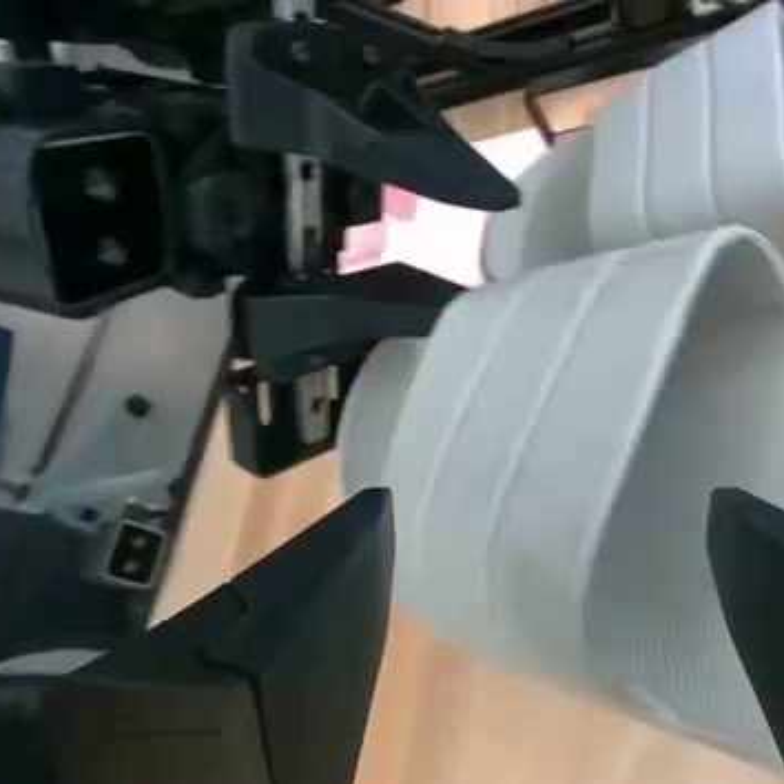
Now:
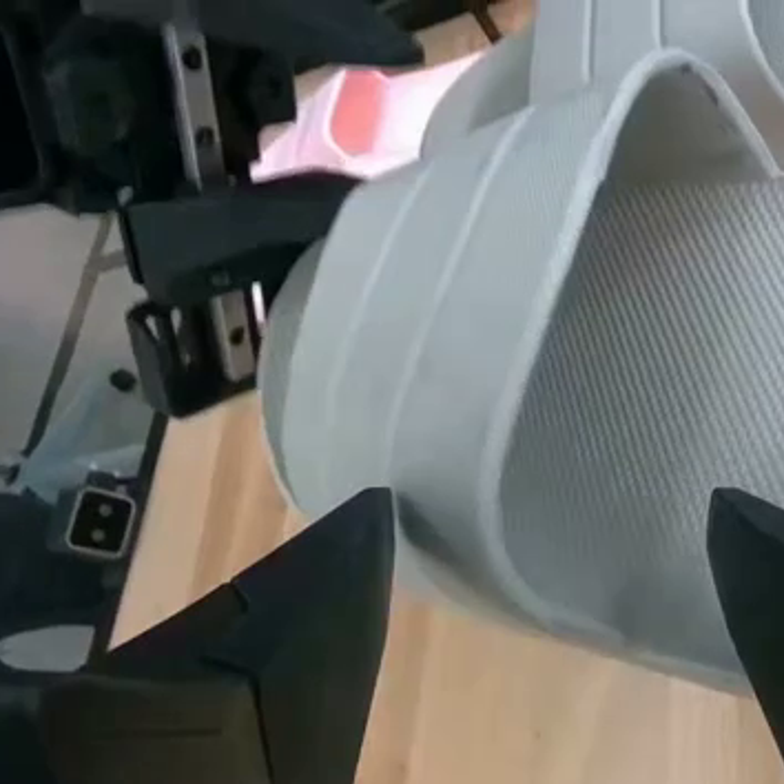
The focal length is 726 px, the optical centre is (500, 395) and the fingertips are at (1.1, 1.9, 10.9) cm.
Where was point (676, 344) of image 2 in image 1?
[733, 457]
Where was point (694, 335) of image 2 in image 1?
[746, 450]
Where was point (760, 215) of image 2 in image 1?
out of view
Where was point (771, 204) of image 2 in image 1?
out of view
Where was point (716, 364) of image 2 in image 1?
[765, 472]
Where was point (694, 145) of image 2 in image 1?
[749, 300]
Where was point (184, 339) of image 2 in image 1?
[266, 404]
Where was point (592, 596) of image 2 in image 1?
[649, 671]
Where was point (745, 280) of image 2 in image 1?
out of view
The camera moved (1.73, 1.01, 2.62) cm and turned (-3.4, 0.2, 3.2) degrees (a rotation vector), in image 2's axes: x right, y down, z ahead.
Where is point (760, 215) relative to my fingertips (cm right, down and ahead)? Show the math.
Same point in image 1: out of view, so can't triangulate
Depth by eye ≈ 14.0 cm
Right of the camera = (x - centre x) · depth / focal length = (760 - 500) · 14.0 / 726 = 5.0 cm
Down from the camera = (y - centre y) · depth / focal length = (215 - 395) · 14.0 / 726 = -3.5 cm
Offset = (right, down, depth) - fingertips = (5.0, -3.5, 14.0) - (1.1, 1.9, 10.9) = (3.9, -5.4, 3.1) cm
Between the fingers? no
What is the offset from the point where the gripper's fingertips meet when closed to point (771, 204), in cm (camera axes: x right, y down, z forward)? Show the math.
Same point in image 1: out of view, so can't triangulate
Depth by eye ≈ 14.0 cm
Right of the camera = (x - centre x) · depth / focal length = (771 - 500) · 14.0 / 726 = 5.2 cm
Down from the camera = (y - centre y) · depth / focal length = (204 - 395) · 14.0 / 726 = -3.7 cm
Offset = (right, down, depth) - fingertips = (5.2, -3.7, 14.0) - (1.1, 1.9, 10.9) = (4.1, -5.6, 3.1) cm
Between the fingers? no
